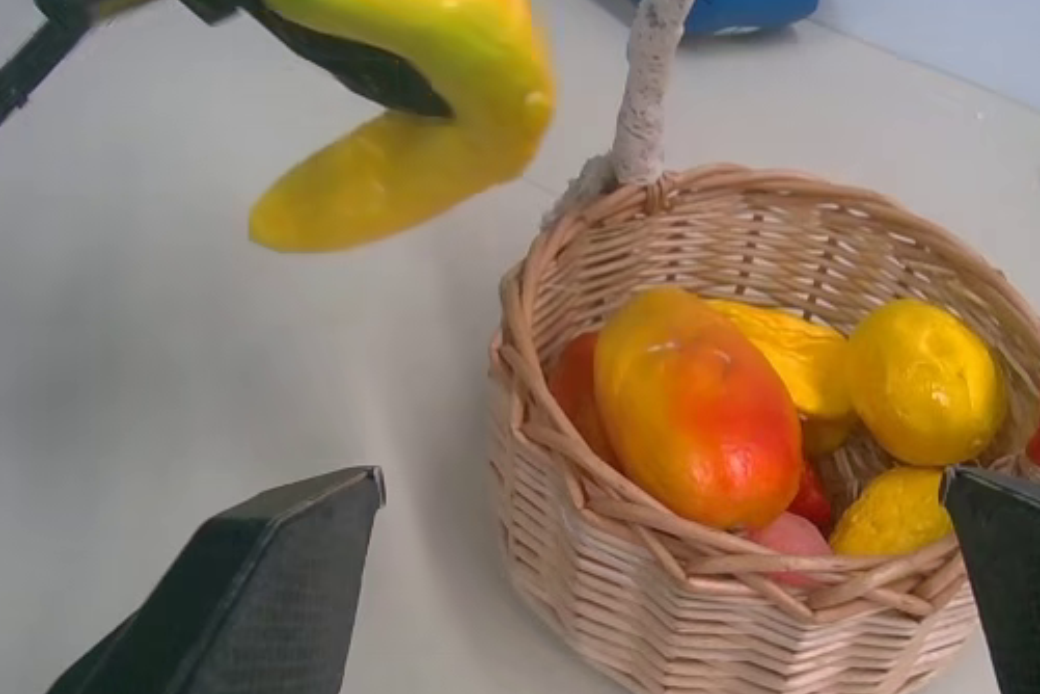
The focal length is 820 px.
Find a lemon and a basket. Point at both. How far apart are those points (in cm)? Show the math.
Lemon: at (924, 383), depth ≈ 27.6 cm
Basket: at (669, 603), depth ≈ 22.3 cm
Offset in the image plane ≈ 10.9 cm
Depth offset = 27.6 - 22.3 = 5.3 cm
Distance = sqrt(offset in the image plane^2 + depth offset^2) = sqrt(10.9^2 + 5.3^2) = 12.1 cm
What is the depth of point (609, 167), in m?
0.309
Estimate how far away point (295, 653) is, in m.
0.075
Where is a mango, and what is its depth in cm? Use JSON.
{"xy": [698, 414], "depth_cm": 23.9}
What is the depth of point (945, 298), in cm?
32.6
